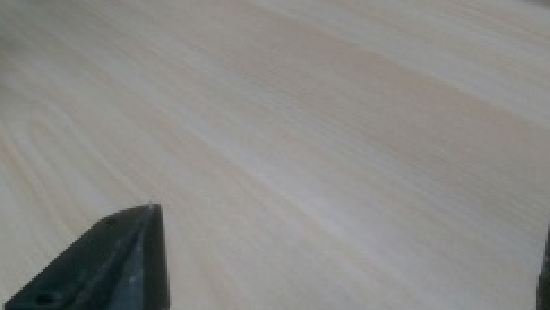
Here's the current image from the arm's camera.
[request] Does the surface at column 78, row 272 lie beyond 100 mm of the camera? True or false?
[reply] false
[request] What's the depth to the surface at column 338, row 182? Use millimeters. Number only.
[reply] 178
[request] What's the distance to the surface at column 302, row 10 from the camera position? Use millimeters. Number only.
[reply] 255
[request] Between the surface at column 188, row 125 and the surface at column 306, row 279, how far is it? Use millimeters. Number only.
[reply] 94
[request] which is deeper the surface at column 188, row 125 or the surface at column 306, row 279
[reply] surface at column 188, row 125
[request] If I'm looking through this camera, how far away is the surface at column 59, row 200? Use millimeters. Number only.
[reply] 207
[request] Depth of the surface at column 290, row 96 from the viewer? Use millimeters. Number only.
[reply] 215
